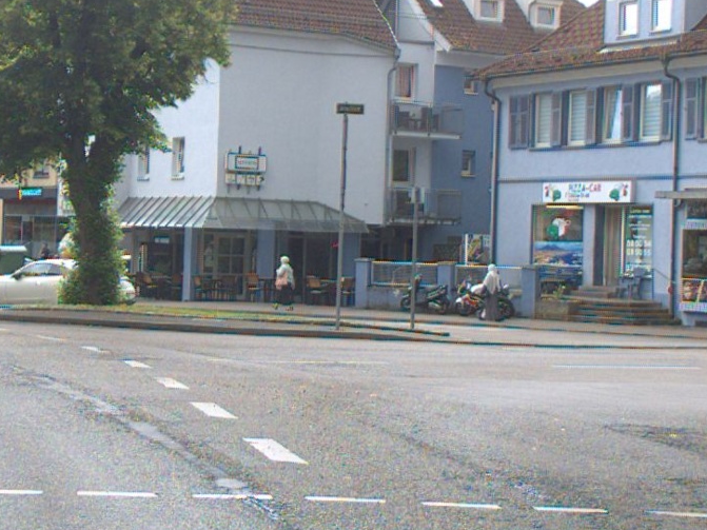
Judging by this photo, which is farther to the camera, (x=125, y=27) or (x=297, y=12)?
(x=297, y=12)

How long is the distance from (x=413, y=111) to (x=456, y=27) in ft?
11.5

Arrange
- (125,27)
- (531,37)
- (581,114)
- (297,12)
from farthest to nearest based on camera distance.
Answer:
(531,37) > (297,12) > (581,114) > (125,27)

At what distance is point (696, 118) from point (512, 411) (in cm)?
3204

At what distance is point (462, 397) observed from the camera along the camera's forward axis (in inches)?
734

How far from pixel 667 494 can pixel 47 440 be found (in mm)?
4591

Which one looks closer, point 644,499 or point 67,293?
point 644,499

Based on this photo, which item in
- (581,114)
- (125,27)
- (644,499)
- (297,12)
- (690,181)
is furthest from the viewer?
(297,12)

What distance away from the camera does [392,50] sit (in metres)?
58.3

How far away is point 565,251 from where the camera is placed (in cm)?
5284

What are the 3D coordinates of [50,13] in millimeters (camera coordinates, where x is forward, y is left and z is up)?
(37666, 6789, 5382)

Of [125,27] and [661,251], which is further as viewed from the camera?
[661,251]

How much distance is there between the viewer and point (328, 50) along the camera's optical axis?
191 feet

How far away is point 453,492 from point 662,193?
3784 centimetres

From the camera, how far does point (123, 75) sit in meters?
37.0

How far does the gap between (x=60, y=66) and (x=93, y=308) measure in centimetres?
521

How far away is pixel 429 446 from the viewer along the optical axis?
13.7 m

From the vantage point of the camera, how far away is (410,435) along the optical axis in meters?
14.6

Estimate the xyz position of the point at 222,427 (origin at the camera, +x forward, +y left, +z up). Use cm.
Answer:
(1417, 109, -129)

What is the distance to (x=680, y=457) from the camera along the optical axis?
45.8 feet

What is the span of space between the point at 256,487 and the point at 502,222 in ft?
148

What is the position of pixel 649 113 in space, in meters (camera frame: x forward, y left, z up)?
(50.10, -8.53, 4.19)

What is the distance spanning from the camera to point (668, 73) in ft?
160
